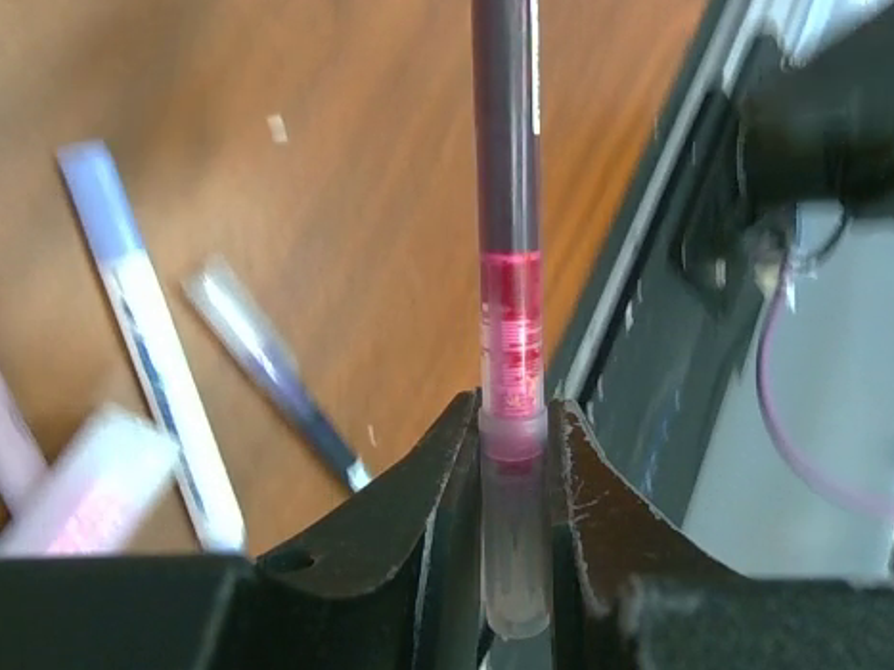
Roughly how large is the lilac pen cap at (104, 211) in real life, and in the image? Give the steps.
True size ≈ 3.1 cm
Edges: (80, 144), (121, 258)
Size in the image = √((121 - 80)² + (258 - 144)²) = 121 px
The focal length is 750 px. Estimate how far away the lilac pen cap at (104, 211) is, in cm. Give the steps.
Depth = focal length × true size / size in the image = 750 × 3.1 / 121 = 19.2 cm
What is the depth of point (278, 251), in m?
0.242
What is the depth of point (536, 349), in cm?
11.4
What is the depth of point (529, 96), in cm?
10.4
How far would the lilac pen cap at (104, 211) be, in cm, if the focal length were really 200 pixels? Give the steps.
Depth = focal length × true size / size in the image = 200 × 3.1 / 121 = 5.1 cm
